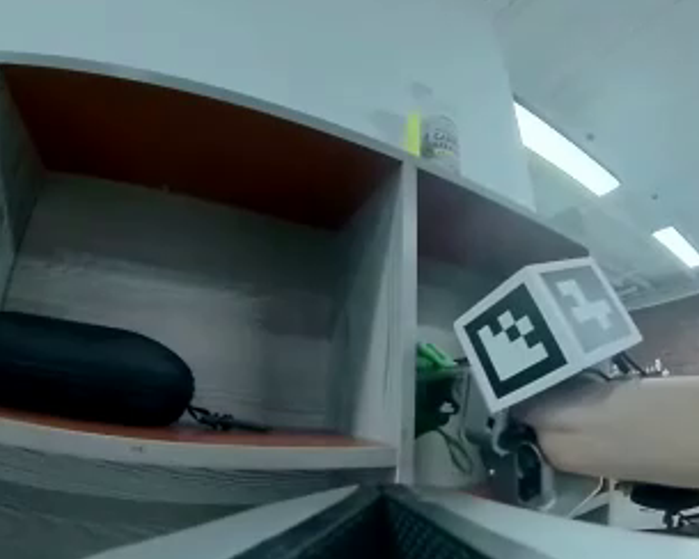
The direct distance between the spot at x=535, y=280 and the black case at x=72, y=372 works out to 27 centimetres.
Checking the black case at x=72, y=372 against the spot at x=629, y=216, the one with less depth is the black case at x=72, y=372.
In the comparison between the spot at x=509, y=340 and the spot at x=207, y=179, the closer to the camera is the spot at x=509, y=340.
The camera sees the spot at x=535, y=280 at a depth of 17 centimetres.
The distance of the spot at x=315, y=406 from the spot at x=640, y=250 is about 454 centimetres.
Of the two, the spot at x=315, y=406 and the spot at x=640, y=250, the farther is the spot at x=640, y=250.
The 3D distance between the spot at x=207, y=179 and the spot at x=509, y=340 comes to 27 centimetres.
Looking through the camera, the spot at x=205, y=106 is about 22 centimetres away.
